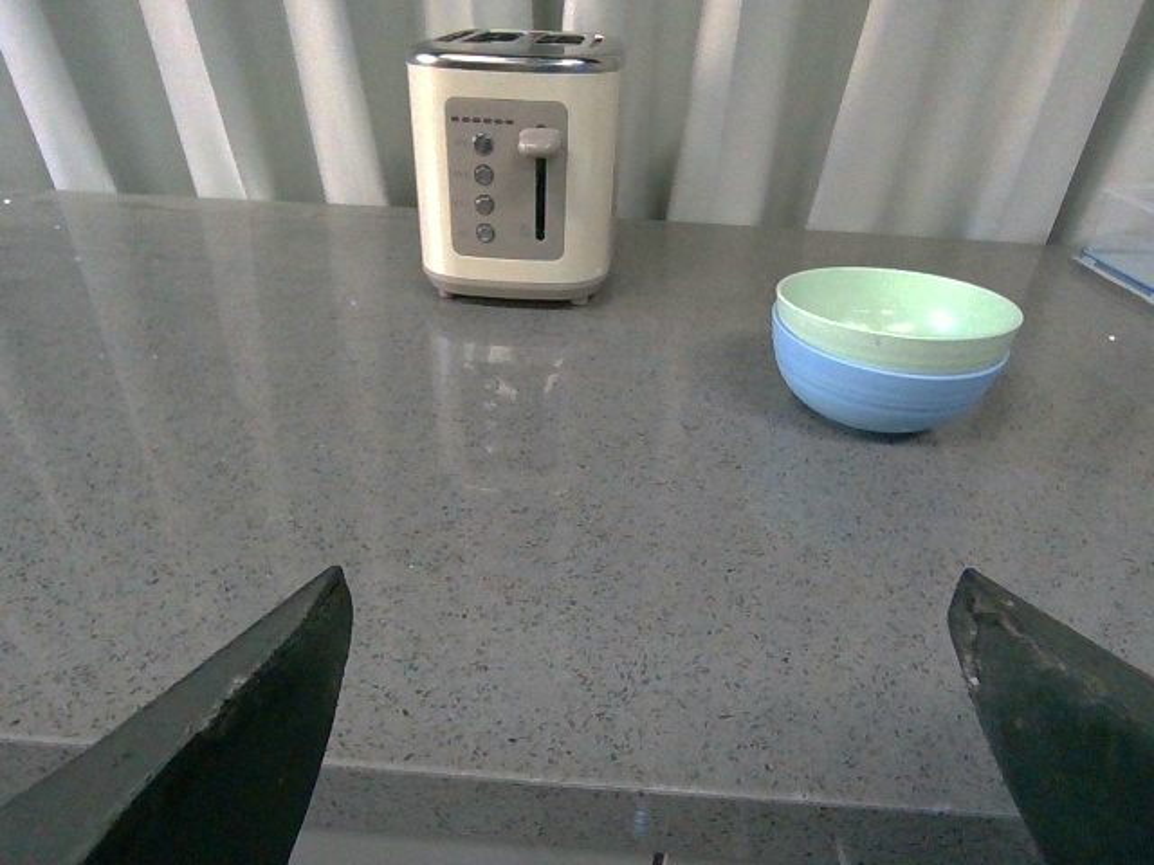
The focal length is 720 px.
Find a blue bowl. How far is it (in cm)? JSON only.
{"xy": [862, 397], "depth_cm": 38.4}
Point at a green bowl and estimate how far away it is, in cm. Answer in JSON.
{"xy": [875, 316], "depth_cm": 47.1}
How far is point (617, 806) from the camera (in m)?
0.234
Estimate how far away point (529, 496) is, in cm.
36.2
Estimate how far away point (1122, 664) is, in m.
0.079
